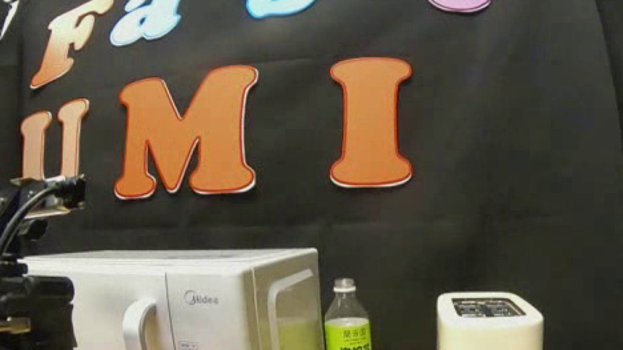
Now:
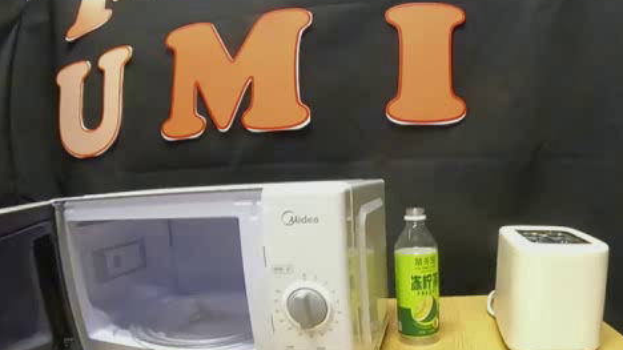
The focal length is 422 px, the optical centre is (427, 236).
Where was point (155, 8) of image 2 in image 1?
[112, 60]
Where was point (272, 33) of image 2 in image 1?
[219, 92]
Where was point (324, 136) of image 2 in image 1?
[269, 199]
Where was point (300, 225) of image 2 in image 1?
[201, 305]
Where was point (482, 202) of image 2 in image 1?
[430, 266]
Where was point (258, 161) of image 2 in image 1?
[207, 223]
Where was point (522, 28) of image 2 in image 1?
[469, 81]
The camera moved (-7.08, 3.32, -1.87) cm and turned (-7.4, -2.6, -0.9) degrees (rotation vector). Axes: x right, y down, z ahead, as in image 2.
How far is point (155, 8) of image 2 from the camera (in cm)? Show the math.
Same point in image 1: (112, 60)
Lens distortion: too large to triangulate
Estimated depth ≈ 72.8 cm
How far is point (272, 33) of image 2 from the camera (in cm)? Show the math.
Same point in image 1: (219, 92)
Lens distortion: too large to triangulate
Estimated depth ≈ 76.2 cm
